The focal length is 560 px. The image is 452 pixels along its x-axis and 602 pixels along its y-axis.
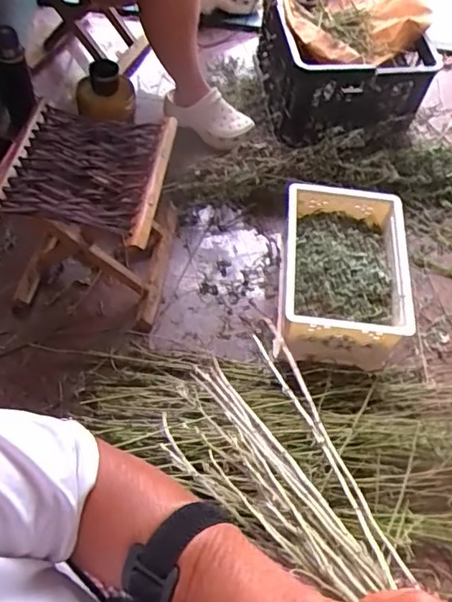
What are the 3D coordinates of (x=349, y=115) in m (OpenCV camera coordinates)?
(0.307, -0.461, 1.400)

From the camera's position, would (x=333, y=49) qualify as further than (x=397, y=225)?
Yes

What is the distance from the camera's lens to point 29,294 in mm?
1174

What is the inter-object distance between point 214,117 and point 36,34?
2.283ft

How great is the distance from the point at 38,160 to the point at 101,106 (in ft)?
1.142

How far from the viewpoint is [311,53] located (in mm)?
1432

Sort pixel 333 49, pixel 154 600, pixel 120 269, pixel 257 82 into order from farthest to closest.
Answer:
pixel 257 82, pixel 333 49, pixel 120 269, pixel 154 600

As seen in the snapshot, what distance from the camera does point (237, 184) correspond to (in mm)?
1373

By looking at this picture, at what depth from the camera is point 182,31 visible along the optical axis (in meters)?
1.421

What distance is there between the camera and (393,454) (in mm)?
1006

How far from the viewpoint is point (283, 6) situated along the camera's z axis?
143.0 cm

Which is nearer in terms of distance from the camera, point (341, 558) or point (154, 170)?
point (341, 558)

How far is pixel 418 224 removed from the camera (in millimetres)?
1451

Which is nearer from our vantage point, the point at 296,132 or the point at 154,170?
the point at 154,170

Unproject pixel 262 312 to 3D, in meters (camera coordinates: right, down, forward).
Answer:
(0.084, 0.027, 1.260)

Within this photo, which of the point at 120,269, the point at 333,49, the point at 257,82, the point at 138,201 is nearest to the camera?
the point at 138,201

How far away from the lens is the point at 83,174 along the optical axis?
3.358 feet

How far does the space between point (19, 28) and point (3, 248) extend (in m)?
0.838

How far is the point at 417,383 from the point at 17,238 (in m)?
0.930

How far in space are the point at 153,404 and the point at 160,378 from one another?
0.229 feet

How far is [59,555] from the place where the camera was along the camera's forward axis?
1.146 feet

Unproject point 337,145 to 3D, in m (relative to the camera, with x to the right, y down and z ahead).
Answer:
(0.270, -0.376, 1.363)

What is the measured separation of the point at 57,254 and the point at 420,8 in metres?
1.099
